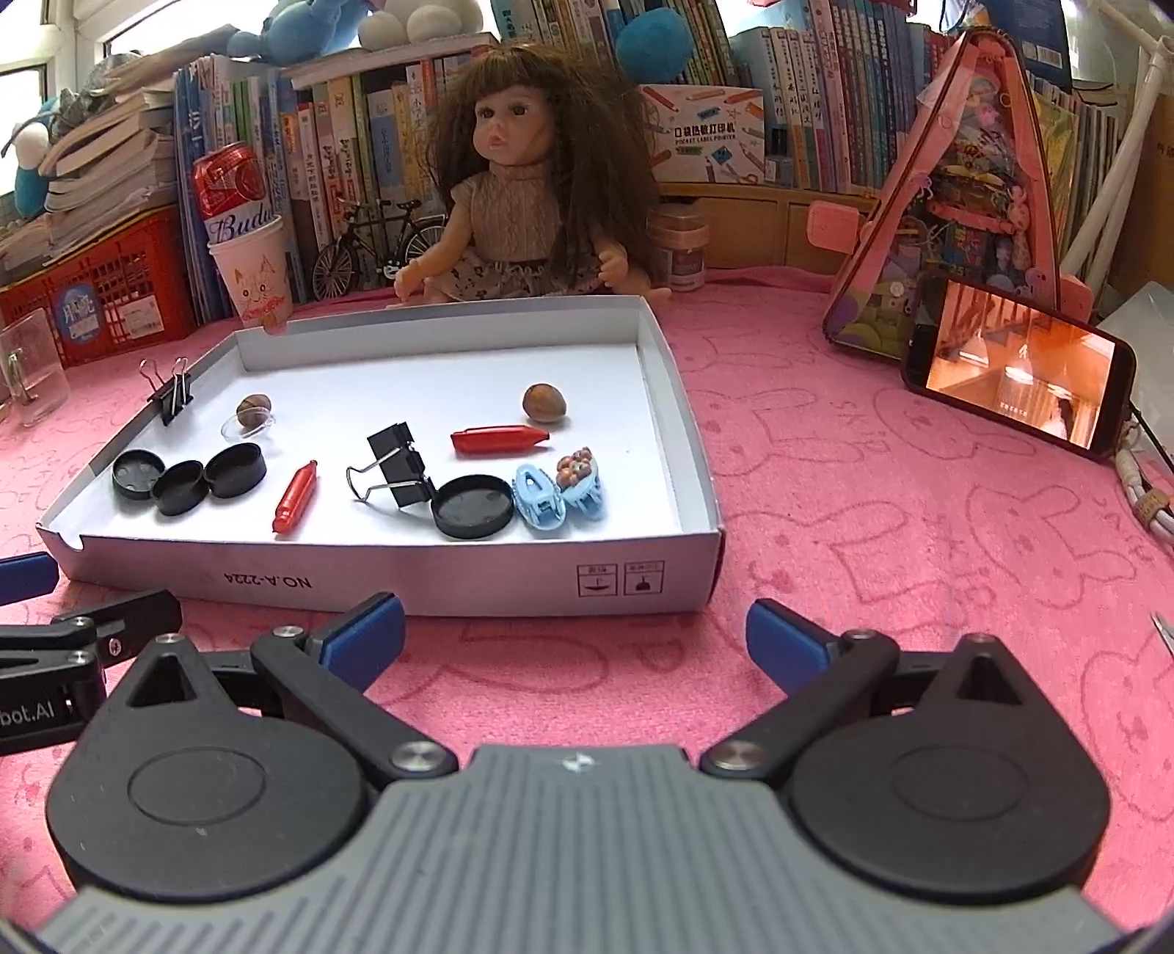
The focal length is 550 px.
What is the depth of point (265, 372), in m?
0.352
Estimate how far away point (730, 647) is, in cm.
16.4
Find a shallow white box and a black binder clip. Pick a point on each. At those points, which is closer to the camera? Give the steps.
Shallow white box: pixel (469, 580), depth: about 16.3 cm
Black binder clip: pixel (400, 469), depth: about 21.3 cm
Depths: 16.3 < 21.3
Answer: shallow white box
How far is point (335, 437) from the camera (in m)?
0.272
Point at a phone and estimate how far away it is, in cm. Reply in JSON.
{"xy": [1015, 367], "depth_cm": 25.7}
